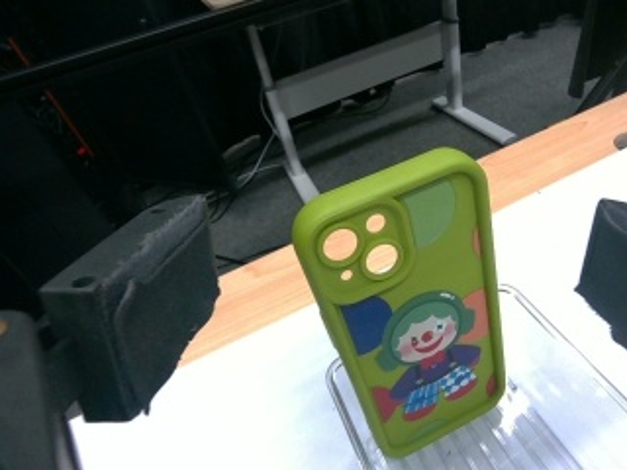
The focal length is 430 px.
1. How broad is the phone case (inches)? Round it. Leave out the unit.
3
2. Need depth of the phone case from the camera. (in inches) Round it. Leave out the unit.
7
